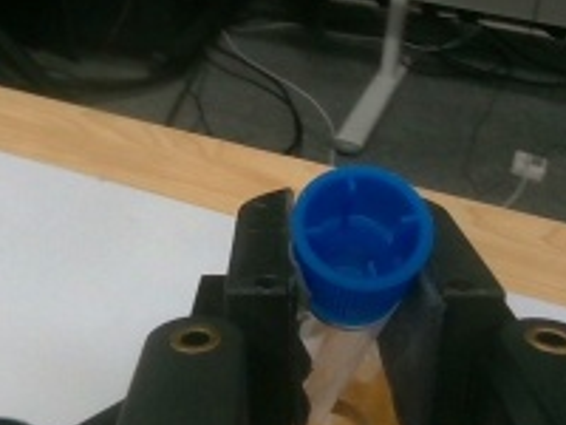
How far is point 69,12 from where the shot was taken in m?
1.507

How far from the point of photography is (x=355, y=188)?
0.286 feet

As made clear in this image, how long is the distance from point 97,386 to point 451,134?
1.430 m

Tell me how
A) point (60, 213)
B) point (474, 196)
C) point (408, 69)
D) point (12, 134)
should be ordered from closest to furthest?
point (60, 213) → point (12, 134) → point (474, 196) → point (408, 69)

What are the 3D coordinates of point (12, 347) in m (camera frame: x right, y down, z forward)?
(-0.136, 0.068, 0.306)

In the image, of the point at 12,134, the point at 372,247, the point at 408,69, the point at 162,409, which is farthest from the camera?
the point at 408,69

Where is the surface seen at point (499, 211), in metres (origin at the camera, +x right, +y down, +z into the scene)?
(0.149, -0.001, 0.424)

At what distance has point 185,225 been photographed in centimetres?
37.6

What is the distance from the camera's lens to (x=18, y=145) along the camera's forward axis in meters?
0.465

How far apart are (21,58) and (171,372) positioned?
5.370 ft

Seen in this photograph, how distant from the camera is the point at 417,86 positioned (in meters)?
1.760

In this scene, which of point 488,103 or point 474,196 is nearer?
point 474,196

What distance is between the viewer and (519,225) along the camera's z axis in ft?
1.356

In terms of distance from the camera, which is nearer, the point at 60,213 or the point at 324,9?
the point at 60,213

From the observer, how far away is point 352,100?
170.2 centimetres

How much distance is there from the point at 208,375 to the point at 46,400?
0.828ft

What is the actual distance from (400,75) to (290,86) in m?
0.316

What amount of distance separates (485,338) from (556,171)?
5.102 ft

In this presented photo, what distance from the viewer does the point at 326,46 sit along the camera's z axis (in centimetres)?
192.9

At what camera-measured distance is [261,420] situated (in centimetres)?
8.0

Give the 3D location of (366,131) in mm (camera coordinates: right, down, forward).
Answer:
(209, -202, 1540)

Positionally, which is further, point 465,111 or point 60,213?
point 465,111

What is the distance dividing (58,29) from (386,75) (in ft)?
2.864
